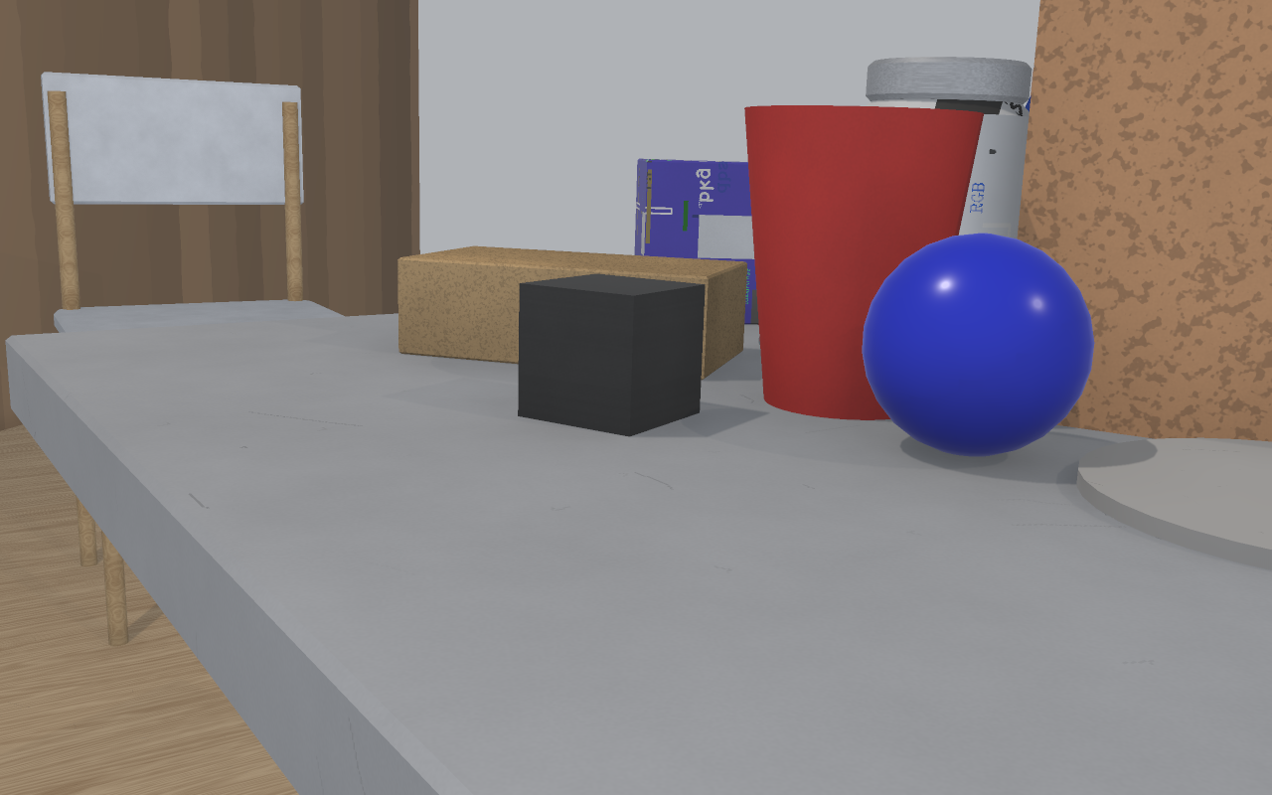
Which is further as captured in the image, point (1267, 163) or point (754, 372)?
point (754, 372)

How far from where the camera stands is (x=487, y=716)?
0.512 feet

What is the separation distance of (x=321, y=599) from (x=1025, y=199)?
0.235 meters

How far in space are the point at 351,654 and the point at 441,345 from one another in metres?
0.251

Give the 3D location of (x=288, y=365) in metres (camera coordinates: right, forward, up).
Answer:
(-0.118, 0.395, 0.011)

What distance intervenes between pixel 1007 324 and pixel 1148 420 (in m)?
0.084

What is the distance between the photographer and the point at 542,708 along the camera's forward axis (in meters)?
0.159

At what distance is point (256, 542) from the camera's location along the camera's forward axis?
0.221m

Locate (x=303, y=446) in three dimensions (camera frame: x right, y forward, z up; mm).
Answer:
(-83, 291, -12)

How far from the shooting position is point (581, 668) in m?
0.172

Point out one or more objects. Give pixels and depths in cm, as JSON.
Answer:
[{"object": "cube", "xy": [610, 352], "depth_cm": 31.0}]

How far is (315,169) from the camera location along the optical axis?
4.407m

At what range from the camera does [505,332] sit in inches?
16.09

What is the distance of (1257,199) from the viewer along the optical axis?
1.001ft

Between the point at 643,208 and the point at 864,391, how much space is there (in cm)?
20.9

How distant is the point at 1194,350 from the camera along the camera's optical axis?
12.55 inches

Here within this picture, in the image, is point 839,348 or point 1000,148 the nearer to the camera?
point 839,348

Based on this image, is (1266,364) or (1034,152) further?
(1034,152)
